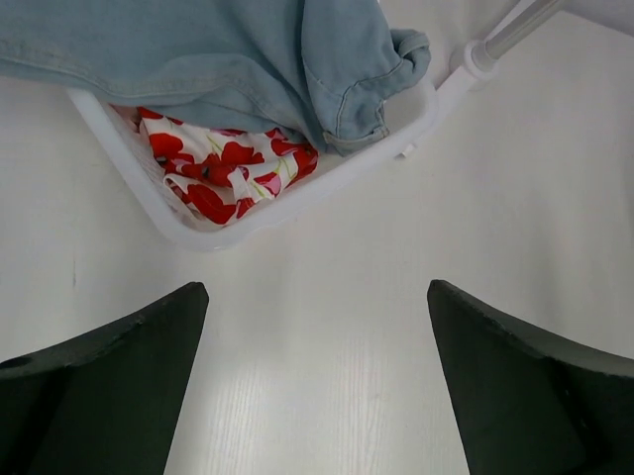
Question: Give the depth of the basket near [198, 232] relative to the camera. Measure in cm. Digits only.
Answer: 26.1

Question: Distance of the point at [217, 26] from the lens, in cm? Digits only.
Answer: 32.7

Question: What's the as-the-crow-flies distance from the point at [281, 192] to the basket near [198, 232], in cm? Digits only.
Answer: 7.1

